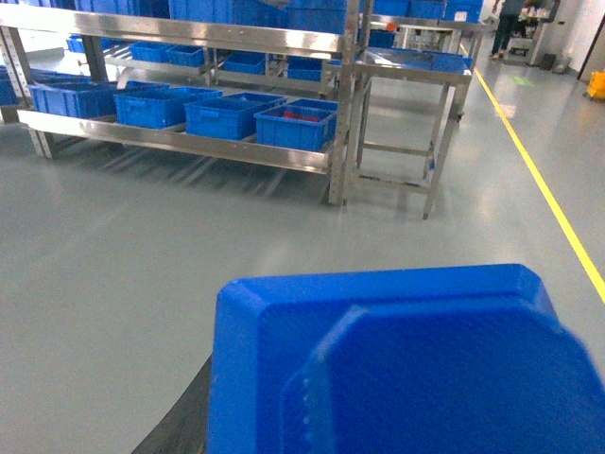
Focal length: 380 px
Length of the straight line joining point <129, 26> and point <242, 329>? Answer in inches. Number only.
85.0
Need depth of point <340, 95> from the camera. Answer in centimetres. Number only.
185.3
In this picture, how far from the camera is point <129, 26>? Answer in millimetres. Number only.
1786
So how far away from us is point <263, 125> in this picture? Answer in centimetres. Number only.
193.9
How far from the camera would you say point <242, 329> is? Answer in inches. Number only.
2.9
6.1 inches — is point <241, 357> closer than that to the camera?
Yes
